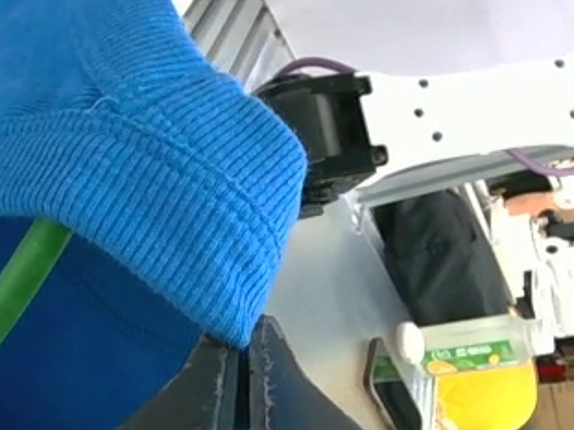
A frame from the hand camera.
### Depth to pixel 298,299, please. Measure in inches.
That's 26.6 in.

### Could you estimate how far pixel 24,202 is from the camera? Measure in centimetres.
12.0 cm, roughly.

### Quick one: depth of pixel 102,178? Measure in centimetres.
About 12.0 cm from the camera.

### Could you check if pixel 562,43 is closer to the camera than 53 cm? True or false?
False.

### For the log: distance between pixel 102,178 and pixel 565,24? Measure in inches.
Around 28.6 in.

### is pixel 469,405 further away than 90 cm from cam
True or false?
True.

